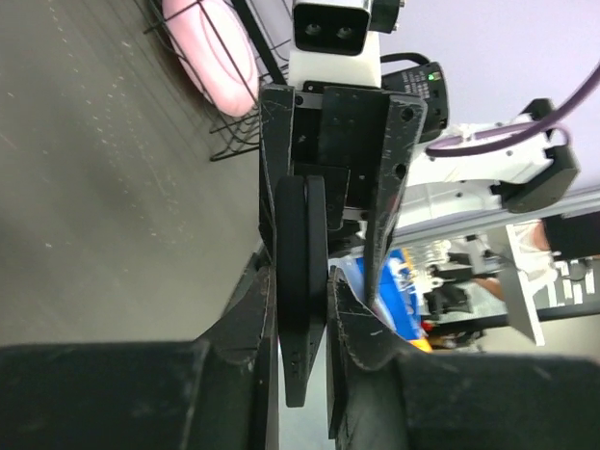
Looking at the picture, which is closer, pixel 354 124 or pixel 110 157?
pixel 354 124

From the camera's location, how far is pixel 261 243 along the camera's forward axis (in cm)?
59.8

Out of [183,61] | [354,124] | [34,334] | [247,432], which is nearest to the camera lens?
[247,432]

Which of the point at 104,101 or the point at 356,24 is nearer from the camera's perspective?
the point at 356,24

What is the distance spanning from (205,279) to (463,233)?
0.710m

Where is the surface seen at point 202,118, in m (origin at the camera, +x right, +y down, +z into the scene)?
(-0.138, -0.152, 0.535)

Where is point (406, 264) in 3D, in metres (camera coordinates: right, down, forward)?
(0.358, 0.132, 1.257)

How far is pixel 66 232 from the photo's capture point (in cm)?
31.0

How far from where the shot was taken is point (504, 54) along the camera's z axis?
68.6 cm

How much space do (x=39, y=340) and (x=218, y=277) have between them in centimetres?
22.6

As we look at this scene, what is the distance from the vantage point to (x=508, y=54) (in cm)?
68.5

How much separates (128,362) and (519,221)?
0.997 m

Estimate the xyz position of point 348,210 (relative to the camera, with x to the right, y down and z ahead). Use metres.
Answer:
(0.034, -0.010, 0.267)

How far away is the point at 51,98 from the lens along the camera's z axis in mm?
326

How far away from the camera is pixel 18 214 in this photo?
0.279 m

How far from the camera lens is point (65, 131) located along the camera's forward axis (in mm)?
332

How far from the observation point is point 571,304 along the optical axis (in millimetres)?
4782

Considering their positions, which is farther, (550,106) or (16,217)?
(550,106)

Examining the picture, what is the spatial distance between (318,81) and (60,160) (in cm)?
23.5

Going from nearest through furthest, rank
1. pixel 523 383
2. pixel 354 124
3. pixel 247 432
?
pixel 523 383
pixel 247 432
pixel 354 124

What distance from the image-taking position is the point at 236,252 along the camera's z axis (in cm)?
53.0

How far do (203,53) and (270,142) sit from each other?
0.325 metres

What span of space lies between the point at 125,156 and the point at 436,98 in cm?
30.3
